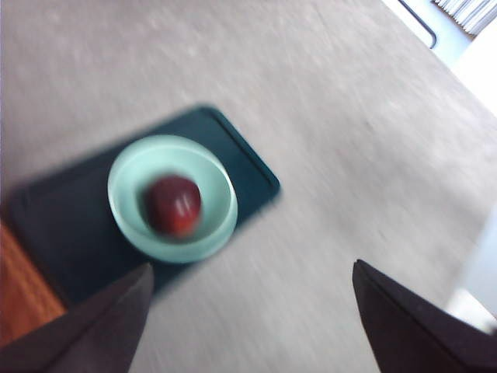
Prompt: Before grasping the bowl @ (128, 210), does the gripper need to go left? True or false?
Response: true

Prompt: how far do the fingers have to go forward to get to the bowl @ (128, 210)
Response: 22.7 cm along the approach axis.

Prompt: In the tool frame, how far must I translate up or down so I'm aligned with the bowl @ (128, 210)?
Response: The gripper should go 8.0 cm down.

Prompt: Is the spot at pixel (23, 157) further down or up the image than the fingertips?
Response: The spot at pixel (23, 157) is further up in the image.

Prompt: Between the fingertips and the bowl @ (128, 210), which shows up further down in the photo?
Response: In the photo, the fingertips appear further down.

